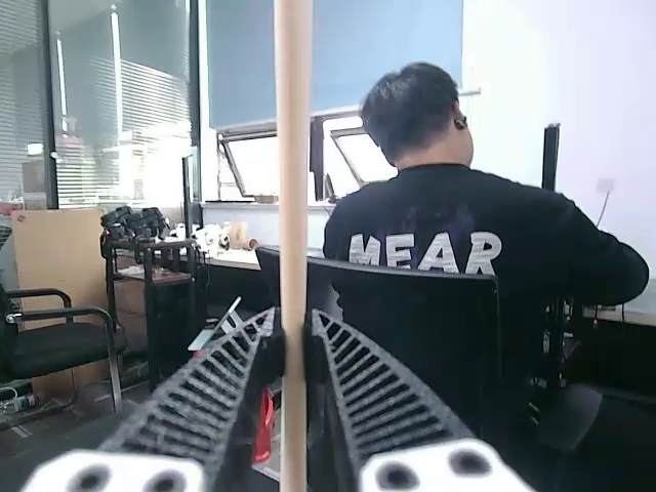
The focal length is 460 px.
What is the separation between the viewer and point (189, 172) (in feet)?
5.672

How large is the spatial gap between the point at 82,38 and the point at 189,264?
111.3cm

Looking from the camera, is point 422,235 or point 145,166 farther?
point 145,166

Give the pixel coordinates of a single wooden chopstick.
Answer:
(294, 154)

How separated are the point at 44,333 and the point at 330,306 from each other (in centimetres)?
108.6

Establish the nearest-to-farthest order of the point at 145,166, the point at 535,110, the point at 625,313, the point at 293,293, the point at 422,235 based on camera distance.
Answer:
1. the point at 293,293
2. the point at 422,235
3. the point at 625,313
4. the point at 535,110
5. the point at 145,166

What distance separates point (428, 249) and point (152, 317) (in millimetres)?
1155

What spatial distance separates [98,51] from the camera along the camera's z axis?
6.466 ft

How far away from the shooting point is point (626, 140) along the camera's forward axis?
4.223 feet

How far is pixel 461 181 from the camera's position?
72.1 centimetres

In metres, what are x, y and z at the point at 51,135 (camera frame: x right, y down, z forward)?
(-1.084, -0.414, 1.871)

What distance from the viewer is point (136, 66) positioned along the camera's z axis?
206.3cm

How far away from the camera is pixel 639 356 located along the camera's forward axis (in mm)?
1091

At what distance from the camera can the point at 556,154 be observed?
1.102 m

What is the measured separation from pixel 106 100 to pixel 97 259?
769mm

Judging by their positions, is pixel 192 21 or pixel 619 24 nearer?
pixel 619 24

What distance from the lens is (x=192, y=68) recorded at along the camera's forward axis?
2.169 meters

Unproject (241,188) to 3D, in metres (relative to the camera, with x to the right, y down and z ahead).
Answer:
(-0.350, -0.221, 2.008)
